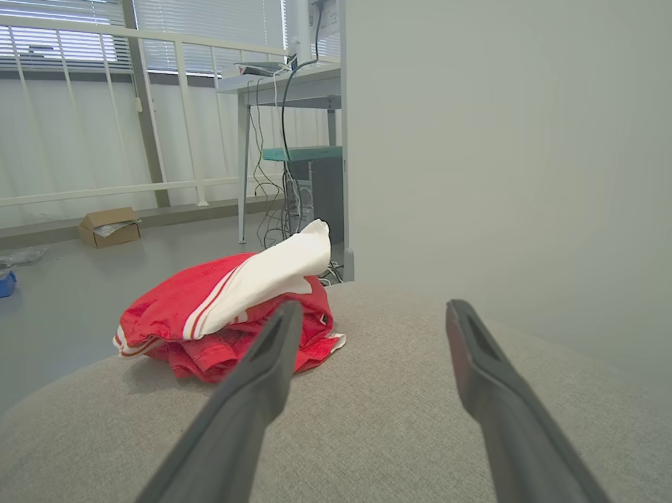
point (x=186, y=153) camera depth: 214.5 cm
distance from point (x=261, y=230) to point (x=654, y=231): 176.1 cm
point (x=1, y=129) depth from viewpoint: 172.8 cm
